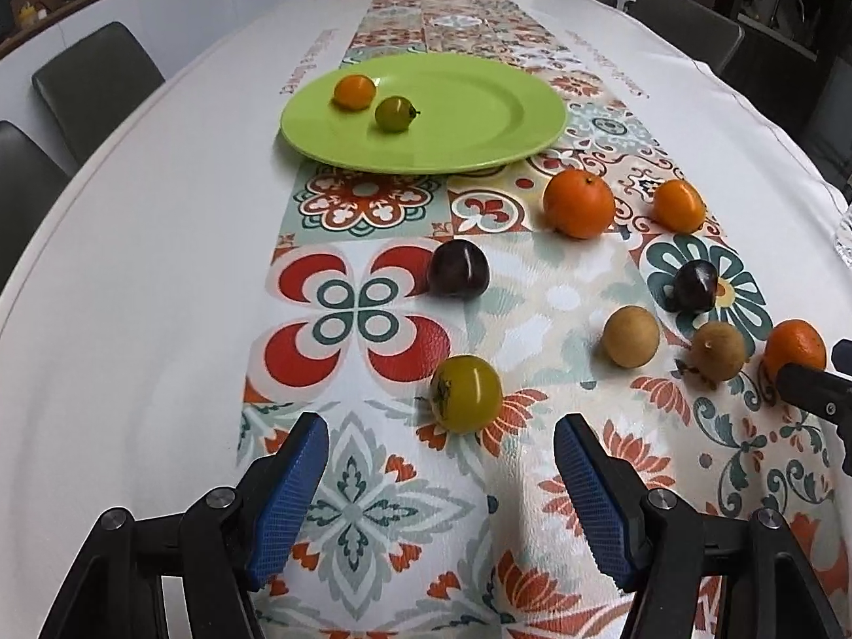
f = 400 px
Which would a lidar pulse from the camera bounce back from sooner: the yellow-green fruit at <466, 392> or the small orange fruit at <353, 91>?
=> The yellow-green fruit
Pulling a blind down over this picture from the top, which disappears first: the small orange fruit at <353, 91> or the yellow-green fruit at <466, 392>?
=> The small orange fruit
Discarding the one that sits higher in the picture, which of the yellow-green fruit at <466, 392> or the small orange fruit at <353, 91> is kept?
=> The yellow-green fruit
